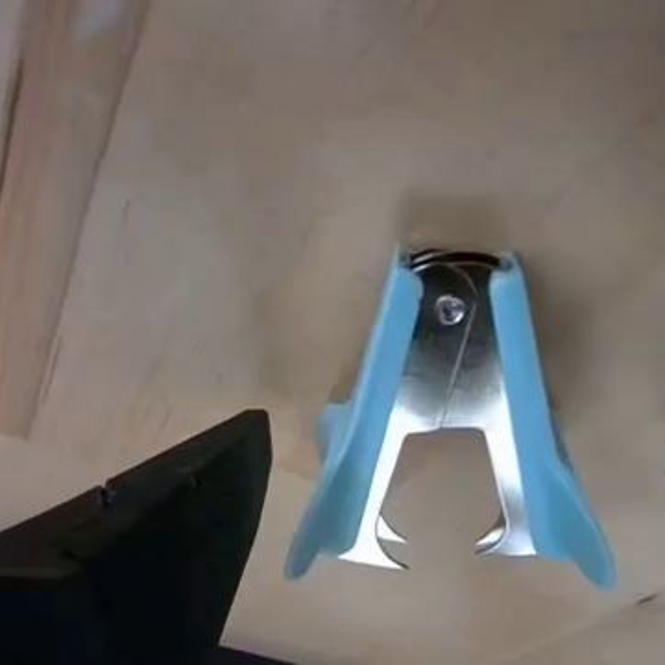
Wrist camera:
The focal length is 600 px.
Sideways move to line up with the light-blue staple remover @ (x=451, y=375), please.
left: 5 millimetres

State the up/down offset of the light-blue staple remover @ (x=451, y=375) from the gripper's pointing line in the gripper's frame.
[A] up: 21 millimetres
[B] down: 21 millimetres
A

